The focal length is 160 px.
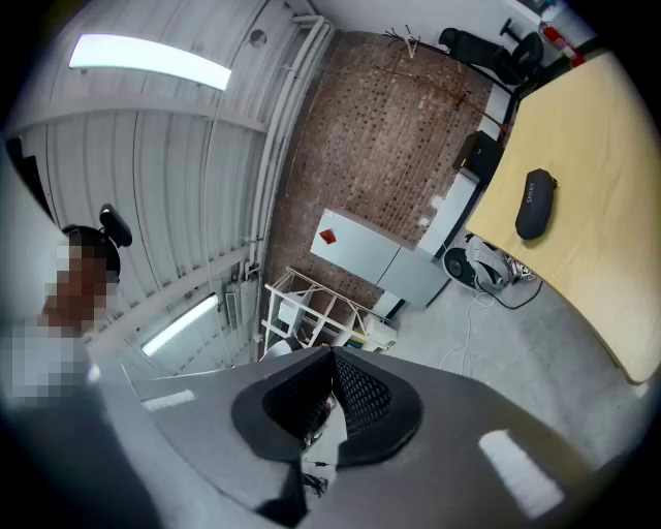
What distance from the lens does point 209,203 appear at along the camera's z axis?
149.0 cm

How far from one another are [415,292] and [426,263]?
34.0cm

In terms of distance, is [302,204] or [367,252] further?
[302,204]

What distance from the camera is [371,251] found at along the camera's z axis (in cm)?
149.8

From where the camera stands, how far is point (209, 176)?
131.2 cm

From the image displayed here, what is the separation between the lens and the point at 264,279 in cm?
302.0

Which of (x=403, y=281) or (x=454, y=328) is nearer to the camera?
(x=454, y=328)

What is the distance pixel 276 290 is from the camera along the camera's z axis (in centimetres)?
207.6

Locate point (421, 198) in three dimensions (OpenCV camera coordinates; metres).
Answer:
(1.081, -0.824, 1.614)

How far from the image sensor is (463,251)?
1.013 meters

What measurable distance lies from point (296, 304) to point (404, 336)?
145.9 centimetres

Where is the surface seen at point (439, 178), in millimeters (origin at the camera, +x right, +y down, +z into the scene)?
(1253, -1039, 1441)

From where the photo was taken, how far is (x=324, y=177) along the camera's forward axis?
1.856 metres

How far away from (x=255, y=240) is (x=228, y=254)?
1.718 ft

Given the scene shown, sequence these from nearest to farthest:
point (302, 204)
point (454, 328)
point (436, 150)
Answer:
1. point (454, 328)
2. point (436, 150)
3. point (302, 204)

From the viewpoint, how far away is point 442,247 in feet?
5.717

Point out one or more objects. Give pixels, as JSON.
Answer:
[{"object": "case", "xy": [534, 204]}, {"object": "table", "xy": [604, 177]}]

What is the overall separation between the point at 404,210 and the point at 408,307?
1.318 meters
